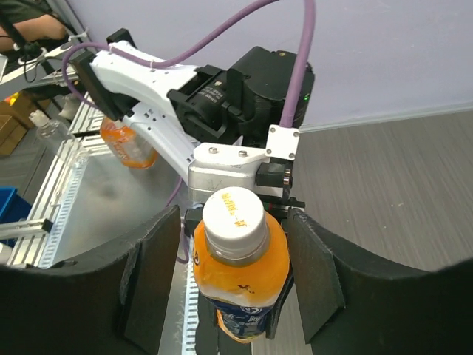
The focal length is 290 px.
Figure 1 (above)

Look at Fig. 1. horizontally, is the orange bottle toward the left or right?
Left
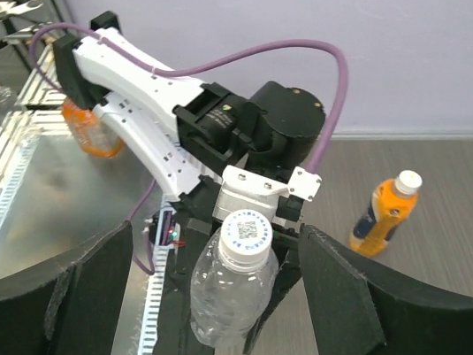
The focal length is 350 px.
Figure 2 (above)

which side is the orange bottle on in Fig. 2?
Right
